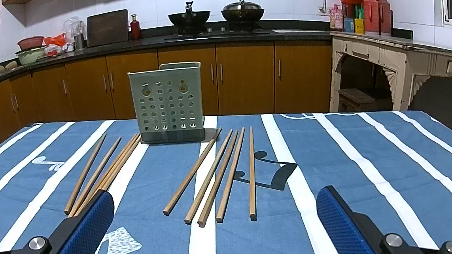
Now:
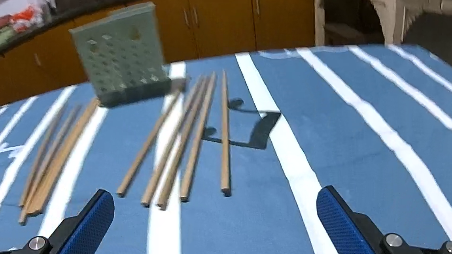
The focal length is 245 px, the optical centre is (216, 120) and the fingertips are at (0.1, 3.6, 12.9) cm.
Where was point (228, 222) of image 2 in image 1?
[252, 240]
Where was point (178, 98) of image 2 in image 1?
[213, 145]
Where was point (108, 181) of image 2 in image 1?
[153, 202]
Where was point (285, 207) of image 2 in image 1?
[297, 231]
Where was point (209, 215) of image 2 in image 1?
[237, 234]
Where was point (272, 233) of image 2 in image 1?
[286, 249]
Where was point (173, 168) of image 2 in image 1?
[211, 197]
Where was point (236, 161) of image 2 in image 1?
[260, 197]
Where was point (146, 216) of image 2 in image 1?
[188, 231]
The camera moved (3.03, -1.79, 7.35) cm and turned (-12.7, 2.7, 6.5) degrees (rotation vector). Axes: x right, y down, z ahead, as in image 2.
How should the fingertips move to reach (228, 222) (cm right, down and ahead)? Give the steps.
Same point in image 1: (252, 240)
Lens distortion: too large to triangulate
Depth by eye ≈ 19.4 cm
Right of the camera ≈ 1.1 cm
Down from the camera ≈ 8.7 cm
From the fingertips = (right, down, depth) - fingertips = (1.1, 8.7, 19.4) - (0.1, 3.6, 12.9) = (1.0, 5.1, 6.5) cm
Would closing now pinch that exact spot? no
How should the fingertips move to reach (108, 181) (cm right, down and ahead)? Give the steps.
Same point in image 1: (153, 202)
Lens distortion: too large to triangulate
Depth by eye ≈ 24.9 cm
Right of the camera ≈ -12.0 cm
Down from the camera ≈ 6.8 cm
From the fingertips = (right, down, depth) - fingertips = (-12.0, 6.8, 24.9) - (0.1, 3.6, 12.9) = (-12.1, 3.2, 12.0) cm
Would closing now pinch that exact spot? no
